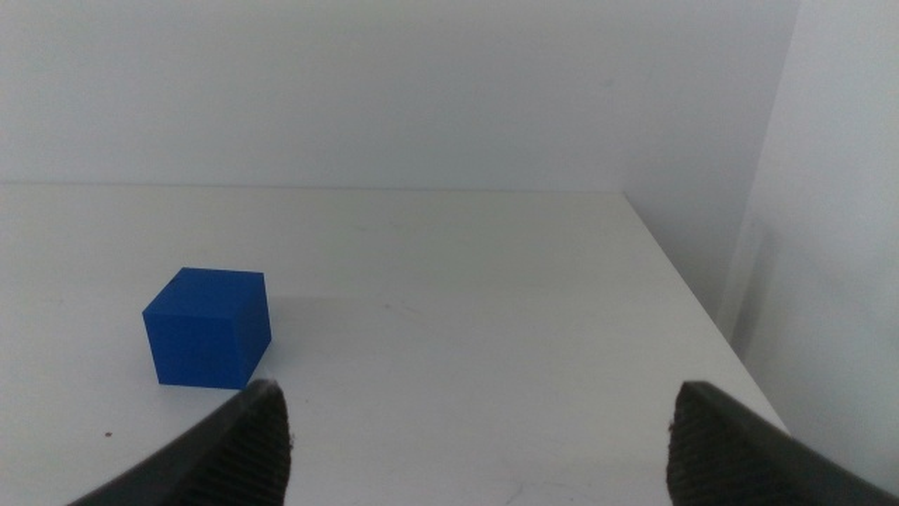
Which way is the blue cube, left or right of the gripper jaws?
Left
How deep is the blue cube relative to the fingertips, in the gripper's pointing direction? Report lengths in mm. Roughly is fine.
~219 millimeters
